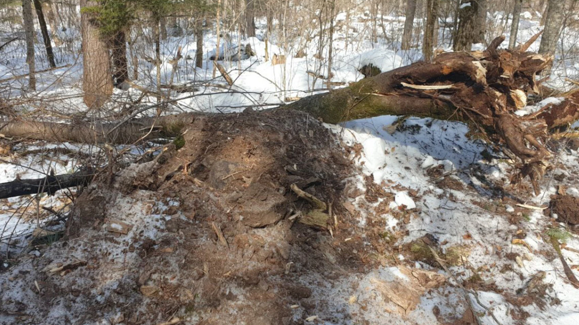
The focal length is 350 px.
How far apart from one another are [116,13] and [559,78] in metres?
7.29

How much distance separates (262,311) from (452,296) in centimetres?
143

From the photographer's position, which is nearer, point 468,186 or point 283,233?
point 283,233

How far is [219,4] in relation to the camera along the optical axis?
25.4ft

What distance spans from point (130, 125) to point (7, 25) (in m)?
15.8

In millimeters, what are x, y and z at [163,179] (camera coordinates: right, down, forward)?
(-1160, 155, 3164)

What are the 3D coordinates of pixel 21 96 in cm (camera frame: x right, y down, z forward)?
(-350, -87, 443)

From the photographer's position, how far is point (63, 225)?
3008 millimetres

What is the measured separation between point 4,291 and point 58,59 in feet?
42.0

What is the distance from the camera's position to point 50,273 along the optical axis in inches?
93.7

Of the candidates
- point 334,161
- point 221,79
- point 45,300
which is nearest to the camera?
point 45,300

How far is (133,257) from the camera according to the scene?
254 centimetres

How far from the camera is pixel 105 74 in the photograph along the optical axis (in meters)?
6.24

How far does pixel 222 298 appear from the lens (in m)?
2.38

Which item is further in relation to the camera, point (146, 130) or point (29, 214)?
point (146, 130)

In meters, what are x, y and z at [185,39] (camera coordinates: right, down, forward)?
(-4.00, -4.69, 13.18)

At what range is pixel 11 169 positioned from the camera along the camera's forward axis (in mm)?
4166

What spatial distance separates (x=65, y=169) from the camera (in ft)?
13.5

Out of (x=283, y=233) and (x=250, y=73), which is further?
(x=250, y=73)

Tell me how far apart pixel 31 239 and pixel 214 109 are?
3568mm

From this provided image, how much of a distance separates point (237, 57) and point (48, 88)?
20.2ft

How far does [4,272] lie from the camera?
2.36m

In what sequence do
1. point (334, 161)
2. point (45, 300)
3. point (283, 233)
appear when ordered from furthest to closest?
point (334, 161) → point (283, 233) → point (45, 300)
